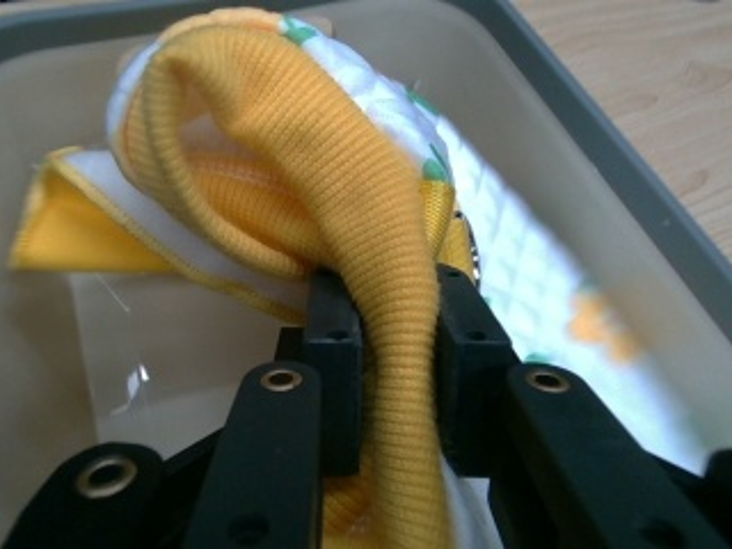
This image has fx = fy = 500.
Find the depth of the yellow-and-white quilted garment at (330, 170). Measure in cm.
Roughly 8.8 cm.
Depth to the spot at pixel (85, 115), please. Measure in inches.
Roughly 6.8 in.
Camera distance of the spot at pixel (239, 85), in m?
Roughly 0.085 m.
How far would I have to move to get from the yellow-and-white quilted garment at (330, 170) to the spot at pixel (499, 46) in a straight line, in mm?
Roughly 130 mm.
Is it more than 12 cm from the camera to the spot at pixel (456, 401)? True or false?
False.
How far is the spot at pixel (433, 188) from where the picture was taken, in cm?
Roughly 9.8 cm.
